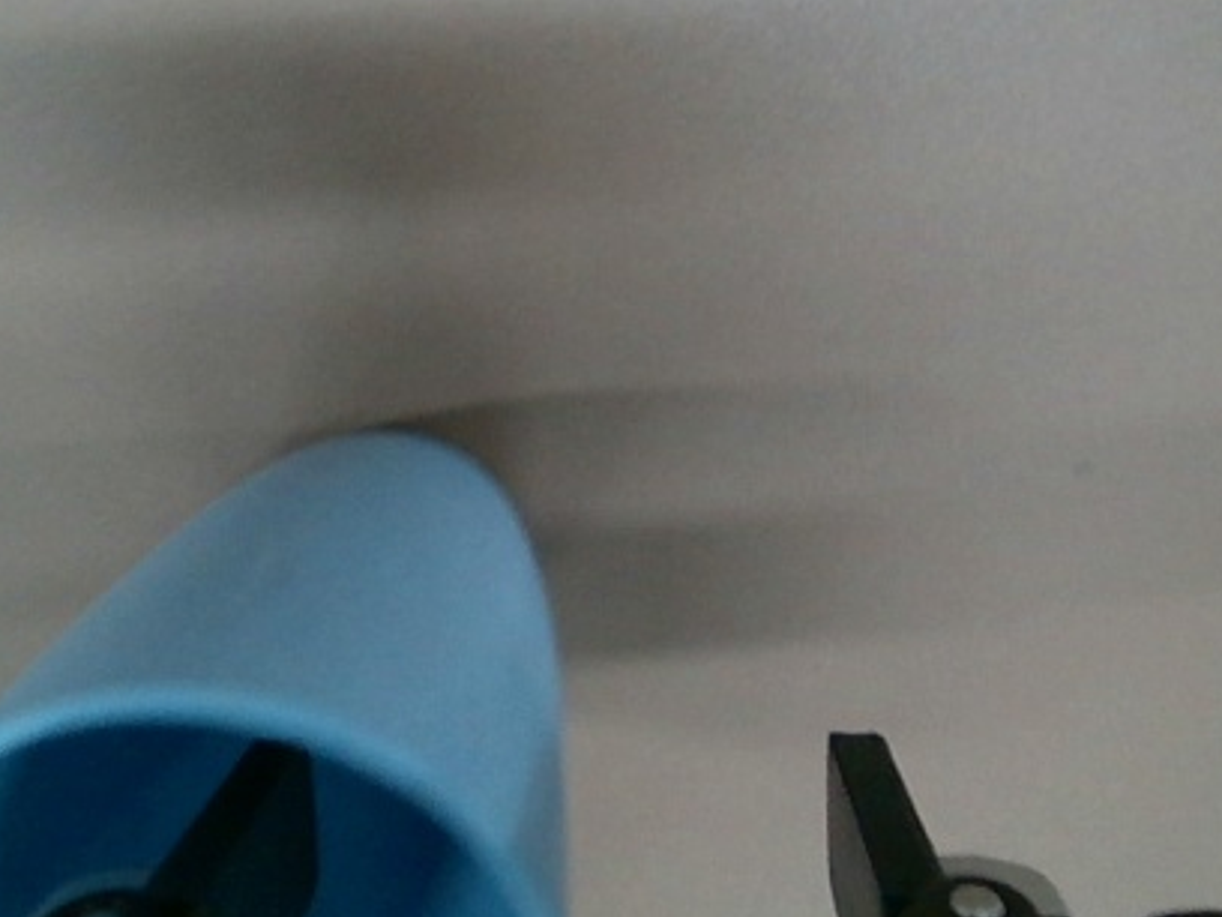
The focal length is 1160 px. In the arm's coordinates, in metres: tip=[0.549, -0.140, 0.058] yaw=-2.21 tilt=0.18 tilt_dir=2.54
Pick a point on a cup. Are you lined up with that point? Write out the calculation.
Cup: at (339, 609)
Going straight down, the gripper lands at: (569, 780)
Gap right in the picture ≈ -0.025 m
Gap up in the picture ≈ 0.037 m
Picture right, in the arm's axes = (cos(yaw), sin(yaw)) = (cos(-2.21), sin(-2.21)) = (-0.597, -0.803)
Picture up, in the arm's axes = (-sin(yaw), cos(yaw)) = (0.803, -0.597)
Move = gap right · picture right + gap up · picture up = -0.025 · (-0.597, -0.803) + 0.037 · (0.803, -0.597) = (0.045, -0.002) m
Target = tip + move = (0.549, -0.140) + (0.045, -0.002) = (0.594, -0.142) m
Length of the move = √(0.045² + (-0.002)²) = 0.045 m
Lined up (within 0.02 m)? 0.045 ≥ 0.02, so no
